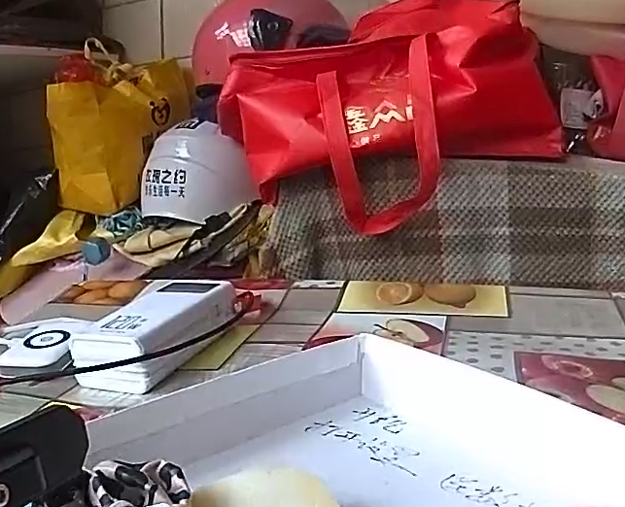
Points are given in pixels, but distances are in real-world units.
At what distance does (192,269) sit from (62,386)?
409 millimetres

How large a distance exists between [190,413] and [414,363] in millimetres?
127

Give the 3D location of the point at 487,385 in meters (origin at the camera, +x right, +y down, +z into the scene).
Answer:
(0.089, 0.064, 0.289)

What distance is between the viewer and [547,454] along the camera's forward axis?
0.850 ft

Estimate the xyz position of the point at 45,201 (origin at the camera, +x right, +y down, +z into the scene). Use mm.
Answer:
(-436, -104, 924)

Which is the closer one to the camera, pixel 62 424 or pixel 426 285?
pixel 62 424

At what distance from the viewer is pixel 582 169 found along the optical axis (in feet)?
2.200

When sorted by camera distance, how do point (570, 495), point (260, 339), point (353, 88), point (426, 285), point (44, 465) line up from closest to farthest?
1. point (44, 465)
2. point (570, 495)
3. point (260, 339)
4. point (426, 285)
5. point (353, 88)

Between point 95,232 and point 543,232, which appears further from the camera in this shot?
point 95,232

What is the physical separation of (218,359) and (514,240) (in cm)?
39.8

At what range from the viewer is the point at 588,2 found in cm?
67.8

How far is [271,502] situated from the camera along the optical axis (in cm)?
22.0

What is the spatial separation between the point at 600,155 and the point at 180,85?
685mm

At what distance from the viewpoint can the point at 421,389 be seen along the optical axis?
326 mm

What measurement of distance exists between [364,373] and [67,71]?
2.402 feet

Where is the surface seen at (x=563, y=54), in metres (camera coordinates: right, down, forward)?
(0.350, -0.304, 0.784)

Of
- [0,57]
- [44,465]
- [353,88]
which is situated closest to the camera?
[44,465]

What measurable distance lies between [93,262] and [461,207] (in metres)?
0.510

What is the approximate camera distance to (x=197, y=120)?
89.9 cm

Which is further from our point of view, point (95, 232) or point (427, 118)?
point (95, 232)

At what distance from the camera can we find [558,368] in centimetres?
39.3

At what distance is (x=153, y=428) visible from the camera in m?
0.286

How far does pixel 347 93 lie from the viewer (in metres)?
0.706
